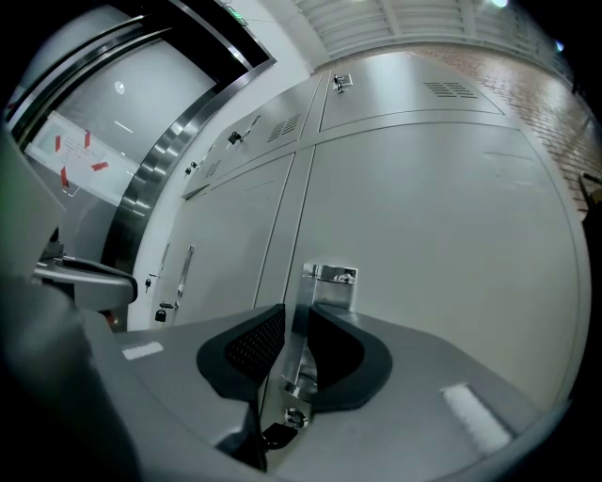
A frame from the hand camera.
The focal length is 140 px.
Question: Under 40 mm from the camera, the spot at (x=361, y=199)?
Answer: no

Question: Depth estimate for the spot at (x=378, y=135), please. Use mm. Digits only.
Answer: 121

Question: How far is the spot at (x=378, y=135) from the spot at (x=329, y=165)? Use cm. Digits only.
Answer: 6.4

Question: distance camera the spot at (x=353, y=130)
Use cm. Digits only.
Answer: 14.2

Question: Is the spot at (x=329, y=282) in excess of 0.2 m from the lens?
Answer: no

